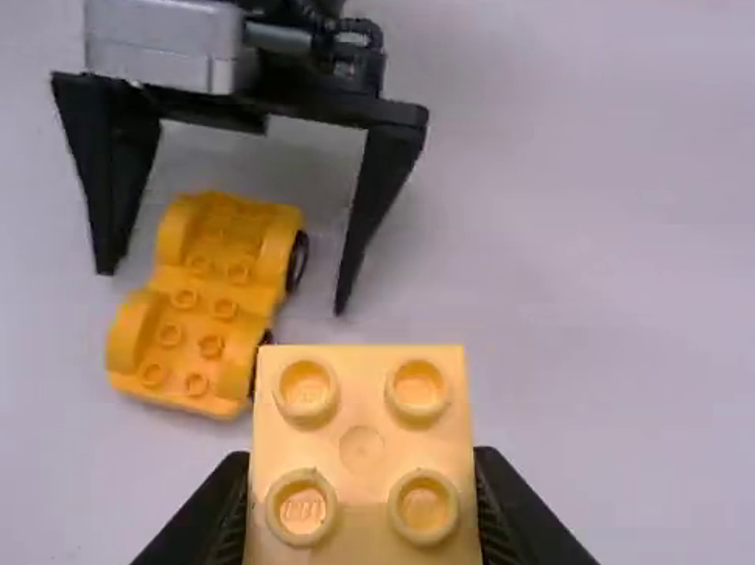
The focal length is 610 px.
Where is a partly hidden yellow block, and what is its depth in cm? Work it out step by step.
Location: (186, 335)
Edge pixels: (165, 404), (244, 200)
Size in pixels = √((244 − 165)² + (404 − 200)²) = 219 px
Real size ≈ 9.0 cm
Depth = focal length × real size / size in pixels = 610 × 9.0 / 219 = 25.1 cm
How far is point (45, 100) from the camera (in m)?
0.32
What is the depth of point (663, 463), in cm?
24.0
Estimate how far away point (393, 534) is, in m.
0.08
